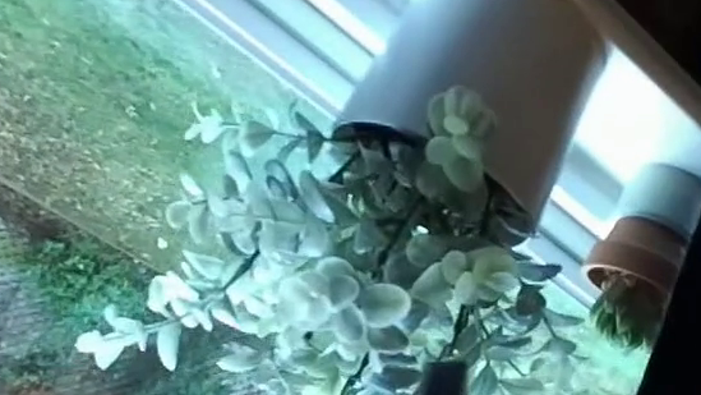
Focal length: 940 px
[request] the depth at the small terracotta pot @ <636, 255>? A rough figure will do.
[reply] Depth: 45cm.
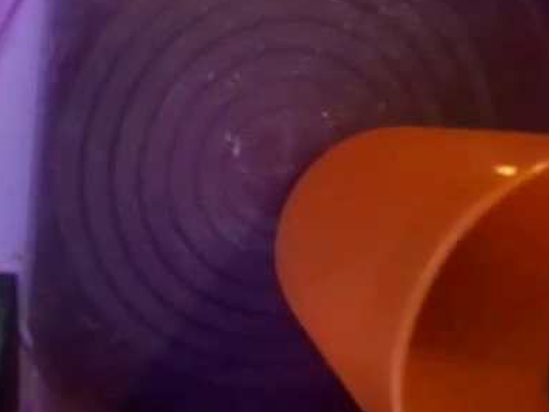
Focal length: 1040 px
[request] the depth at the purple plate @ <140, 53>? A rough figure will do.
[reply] Depth: 25cm.
